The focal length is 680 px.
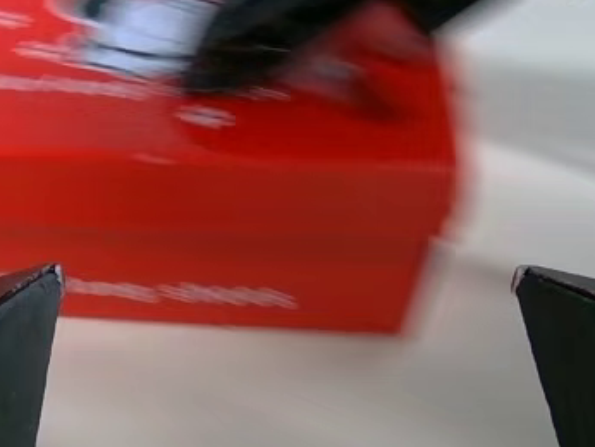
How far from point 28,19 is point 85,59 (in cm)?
3.7

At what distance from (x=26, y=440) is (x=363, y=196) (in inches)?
4.95

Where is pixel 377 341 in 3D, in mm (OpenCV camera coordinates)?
(27, 40, 233)

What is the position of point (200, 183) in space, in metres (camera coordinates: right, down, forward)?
(-0.028, -0.011, 0.191)

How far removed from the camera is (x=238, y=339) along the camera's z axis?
0.764 feet

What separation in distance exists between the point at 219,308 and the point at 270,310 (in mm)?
18

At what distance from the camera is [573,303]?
0.090m

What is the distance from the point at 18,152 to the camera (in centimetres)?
18.6

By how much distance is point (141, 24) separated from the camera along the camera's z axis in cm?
23.7

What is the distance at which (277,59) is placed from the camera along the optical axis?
20.3 cm

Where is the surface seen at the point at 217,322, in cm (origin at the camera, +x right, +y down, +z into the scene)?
(-2.8, 3.5, 23.5)

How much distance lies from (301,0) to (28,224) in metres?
0.105

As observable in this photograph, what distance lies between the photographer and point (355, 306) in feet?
0.728

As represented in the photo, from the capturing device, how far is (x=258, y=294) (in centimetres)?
22.3

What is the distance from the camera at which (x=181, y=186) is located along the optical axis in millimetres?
192

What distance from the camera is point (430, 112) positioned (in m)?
0.200

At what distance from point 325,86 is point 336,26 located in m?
0.020

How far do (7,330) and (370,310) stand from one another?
0.158 m
